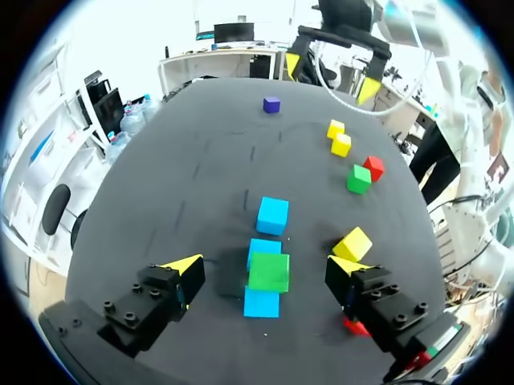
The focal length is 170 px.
> how wide the blue cube at [271, 218] is?
3.1 centimeters
> Please tell me the depth of the blue cube at [271, 218] as seen from the camera.
17.8 centimeters
> How distant is the purple cube at [271, 103] from the green cube at [268, 268]?
34.7 centimeters
